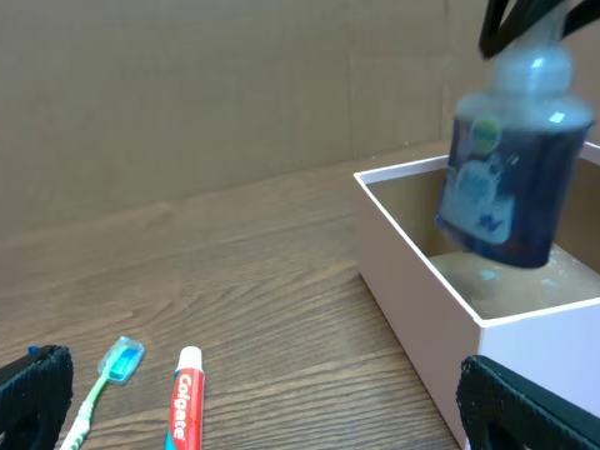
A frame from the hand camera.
<question>To push the blue bottle @ (521,120) away from the gripper, which side of it should your hand go on, right or left, as seen from the camera?</question>
<answer>left</answer>
<question>In the camera image, the blue bottle @ (521,120) is present on which side of the red-and-green toothpaste tube: right or left?</question>
<answer>right</answer>
<question>Treating the image as a 2D array with row 0 at the bottom, is the blue bottle @ (521,120) in a higher-numbered row than the red-and-green toothpaste tube?</question>
<answer>yes</answer>
